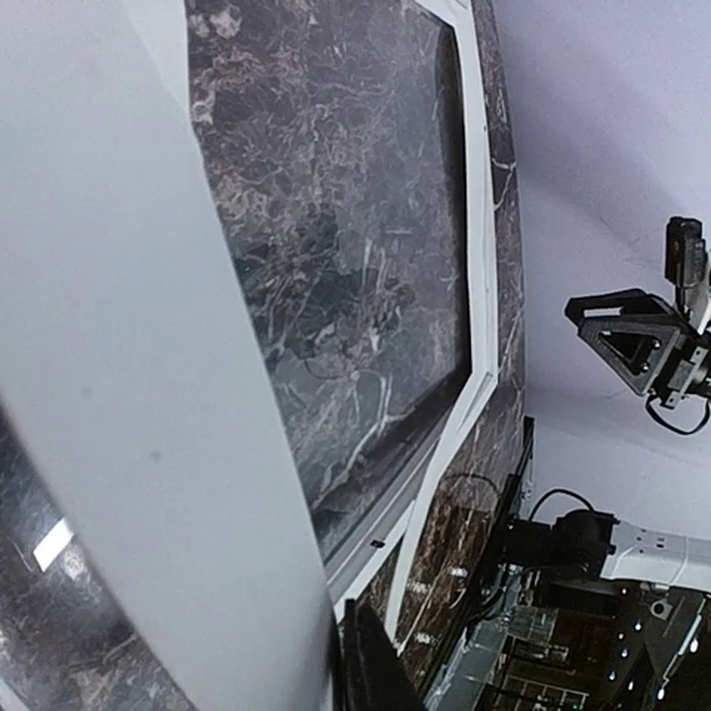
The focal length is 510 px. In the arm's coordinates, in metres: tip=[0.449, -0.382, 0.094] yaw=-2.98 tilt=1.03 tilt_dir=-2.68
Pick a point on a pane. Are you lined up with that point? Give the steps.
Pane: pixel (329, 132)
Where the gripper would land if it went straight down: (110, 528)
Offset right in the image ≈ 0.118 m
Offset up in the image ≈ 0.131 m
Image right, in the arm's axes = (cos(yaw), sin(yaw)) = (cos(-2.98), sin(-2.98)) = (-0.987, -0.161)
Image up, in the arm's axes = (-sin(yaw), cos(yaw)) = (0.161, -0.987)
Move = offset right × image right + offset up × image up = 0.118 × (-0.987, -0.161) + 0.131 × (0.161, -0.987) = (-0.095, -0.148) m
Goal = tip + move = (0.449, -0.382) + (-0.095, -0.148) = (0.354, -0.530) m
Length of the move = √((-0.095)² + (-0.148)²) = 0.176 m
Lined up (within 0.02 m)? 0.176 ≥ 0.02, so no
